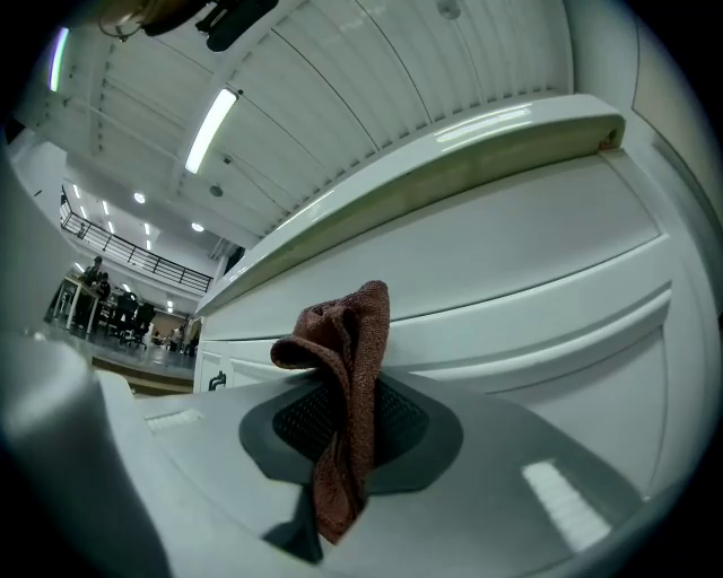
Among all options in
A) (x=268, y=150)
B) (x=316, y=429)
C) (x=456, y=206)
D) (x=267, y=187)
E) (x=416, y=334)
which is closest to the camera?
(x=316, y=429)

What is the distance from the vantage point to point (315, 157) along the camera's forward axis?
6.224 ft

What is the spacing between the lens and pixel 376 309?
99 mm

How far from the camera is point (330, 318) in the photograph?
9.4 centimetres

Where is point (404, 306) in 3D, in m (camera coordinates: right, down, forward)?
(0.033, 0.017, 0.123)

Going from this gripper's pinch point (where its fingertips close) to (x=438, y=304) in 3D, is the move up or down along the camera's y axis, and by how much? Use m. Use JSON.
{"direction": "up", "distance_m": 0.039}

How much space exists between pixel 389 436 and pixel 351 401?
0.027 m

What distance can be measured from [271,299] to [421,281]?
213 mm

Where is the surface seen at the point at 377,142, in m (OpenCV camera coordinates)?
(0.212, -1.744, 1.756)

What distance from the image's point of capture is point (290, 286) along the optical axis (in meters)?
0.219

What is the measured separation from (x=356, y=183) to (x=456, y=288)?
131 millimetres

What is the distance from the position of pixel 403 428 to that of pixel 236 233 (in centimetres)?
389.5

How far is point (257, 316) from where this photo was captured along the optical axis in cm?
24.9

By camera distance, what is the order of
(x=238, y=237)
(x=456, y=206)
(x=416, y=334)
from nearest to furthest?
(x=416, y=334), (x=456, y=206), (x=238, y=237)

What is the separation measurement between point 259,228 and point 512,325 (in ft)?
12.514

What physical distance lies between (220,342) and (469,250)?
0.487 m

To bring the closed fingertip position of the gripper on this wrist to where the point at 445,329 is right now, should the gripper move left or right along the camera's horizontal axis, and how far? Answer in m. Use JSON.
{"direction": "right", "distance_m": 0.058}

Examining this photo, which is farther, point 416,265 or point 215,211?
point 215,211

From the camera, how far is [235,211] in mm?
2550

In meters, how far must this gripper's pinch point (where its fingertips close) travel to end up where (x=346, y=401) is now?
0.028

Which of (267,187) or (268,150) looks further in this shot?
(267,187)

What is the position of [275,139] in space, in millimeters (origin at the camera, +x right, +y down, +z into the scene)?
(-1040, -1753, 1574)

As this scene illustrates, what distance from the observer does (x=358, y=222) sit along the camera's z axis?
6.48 inches

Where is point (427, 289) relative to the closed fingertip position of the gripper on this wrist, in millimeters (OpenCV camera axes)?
(55, -49, 12)

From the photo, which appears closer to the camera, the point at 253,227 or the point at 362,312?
the point at 362,312

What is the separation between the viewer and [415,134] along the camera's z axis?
62.77 inches

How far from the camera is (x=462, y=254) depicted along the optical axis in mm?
112
